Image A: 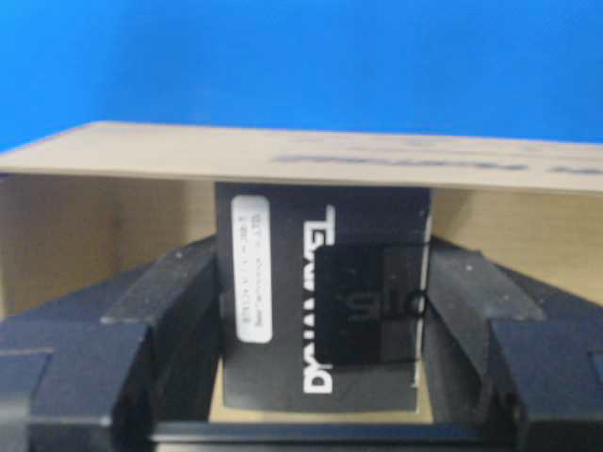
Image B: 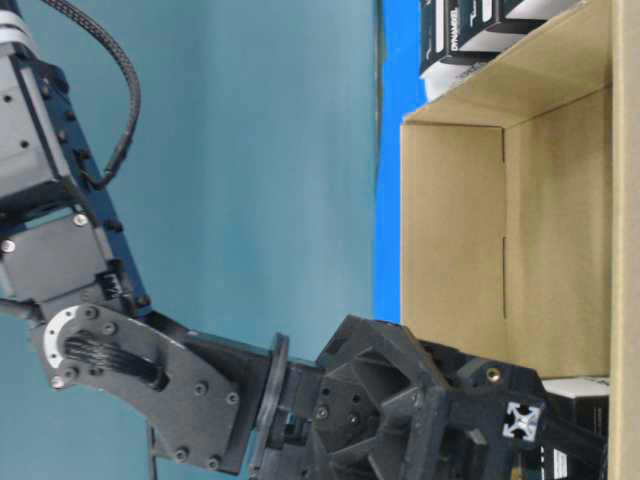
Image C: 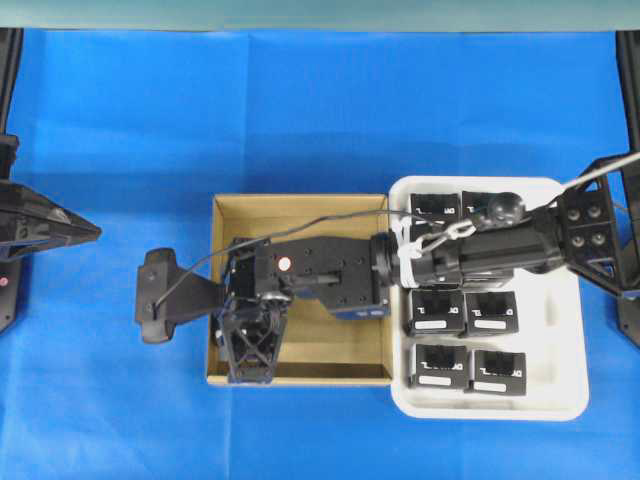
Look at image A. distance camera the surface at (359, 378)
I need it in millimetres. It's 133 millimetres away.
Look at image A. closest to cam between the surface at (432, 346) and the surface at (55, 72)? The surface at (432, 346) is closer.
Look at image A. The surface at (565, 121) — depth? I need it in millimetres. Roughly 177 millimetres.
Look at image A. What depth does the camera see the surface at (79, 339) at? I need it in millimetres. The surface at (79, 339) sits about 89 millimetres away.
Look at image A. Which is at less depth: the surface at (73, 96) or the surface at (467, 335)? The surface at (467, 335), it seems.
